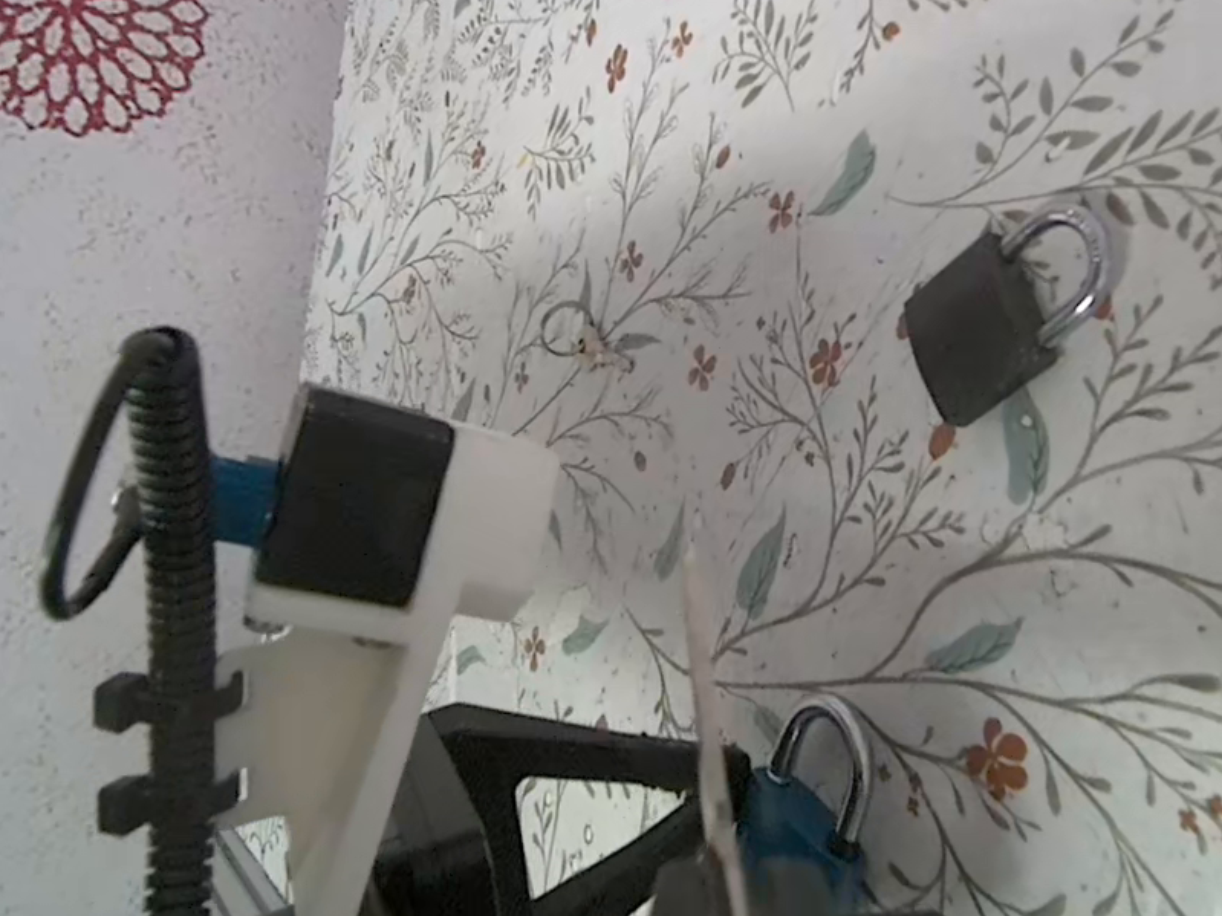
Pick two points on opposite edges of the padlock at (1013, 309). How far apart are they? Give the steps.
Physical size ≈ 3.0 cm
Edges: (964, 252), (1055, 357)
Apparent size = √((1055 − 964)² + (357 − 252)²) = 139 px
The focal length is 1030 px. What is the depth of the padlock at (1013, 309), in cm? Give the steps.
Depth = focal length × physical size ÷ apparent size = 1030 × 3.0 ÷ 139 = 22.2 cm
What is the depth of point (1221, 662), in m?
0.19
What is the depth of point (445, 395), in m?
0.49
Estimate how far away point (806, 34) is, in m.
0.31
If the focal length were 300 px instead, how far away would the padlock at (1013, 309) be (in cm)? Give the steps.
Depth = focal length × physical size ÷ apparent size = 300 × 3.0 ÷ 139 = 6.5 cm
